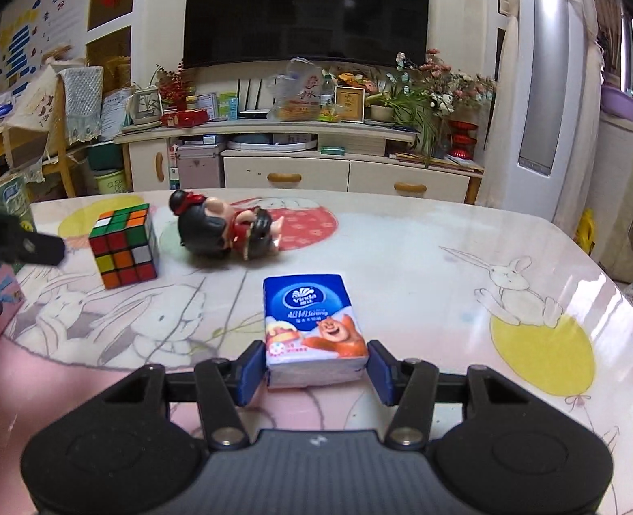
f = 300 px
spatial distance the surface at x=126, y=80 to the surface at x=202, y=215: 169.2 centimeters.
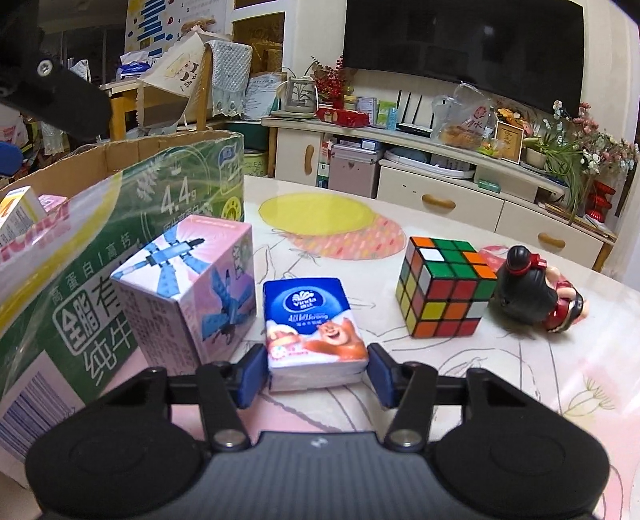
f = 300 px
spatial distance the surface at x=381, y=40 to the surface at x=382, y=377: 149.2 centimeters.
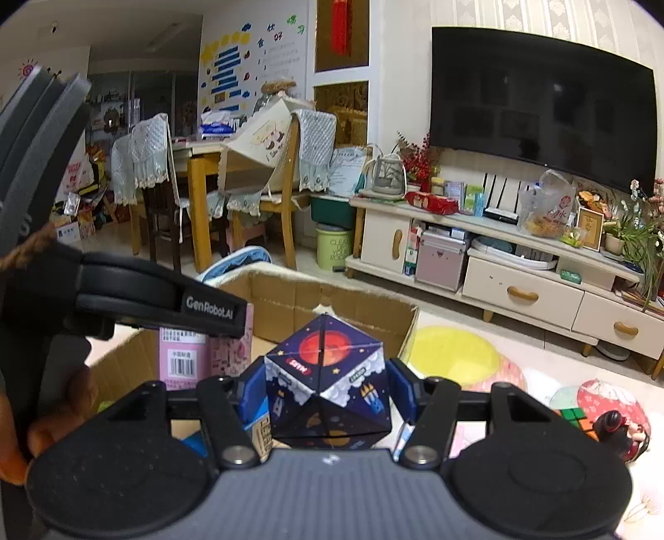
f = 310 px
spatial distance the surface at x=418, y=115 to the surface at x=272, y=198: 85.1 centimeters.
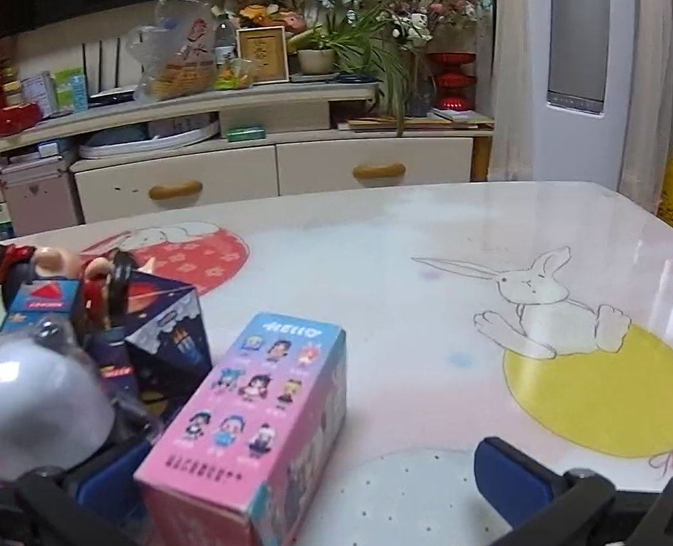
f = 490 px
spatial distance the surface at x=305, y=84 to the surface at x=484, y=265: 102.0 centimeters.
